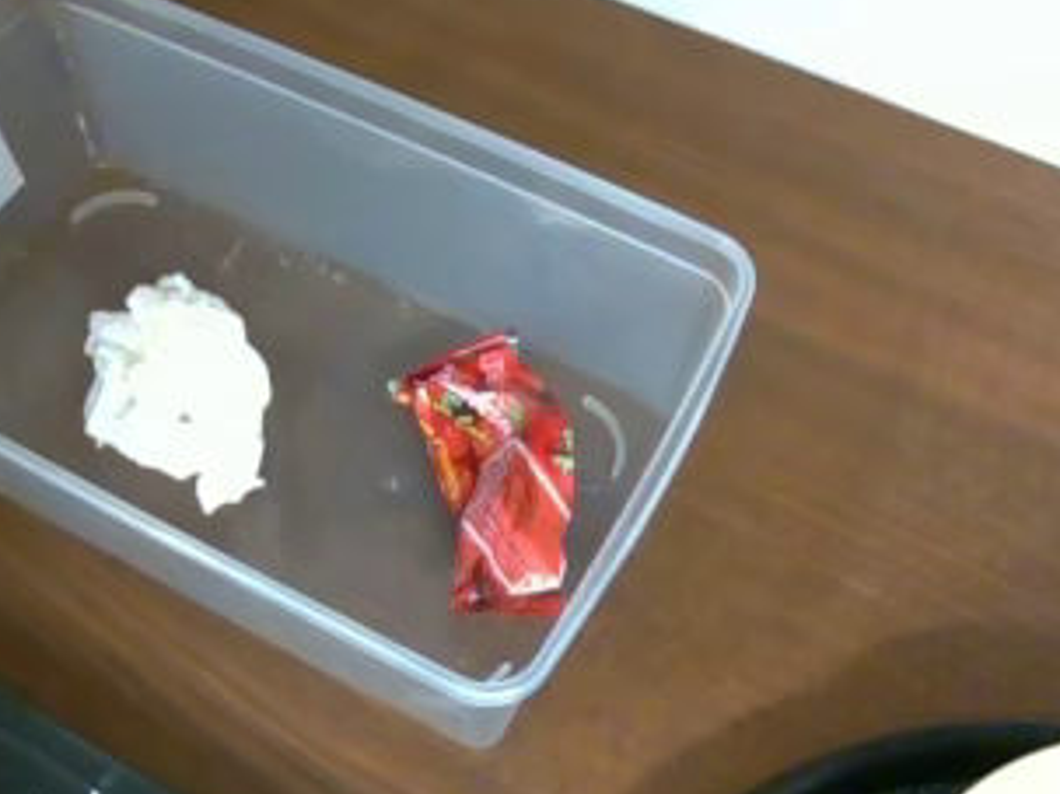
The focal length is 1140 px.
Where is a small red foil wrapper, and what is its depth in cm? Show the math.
Location: (484, 403)
Endpoints: (465, 352), (540, 614)
Size in the image = sqrt((540 - 465)^2 + (614 - 352)^2) = 273 px
True size: about 10.7 cm
Depth = focal length * true size / size in the image = 1140 * 10.7 / 273 = 44.7 cm
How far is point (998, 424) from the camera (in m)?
0.466
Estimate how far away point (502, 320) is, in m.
0.469
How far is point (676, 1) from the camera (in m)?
0.562
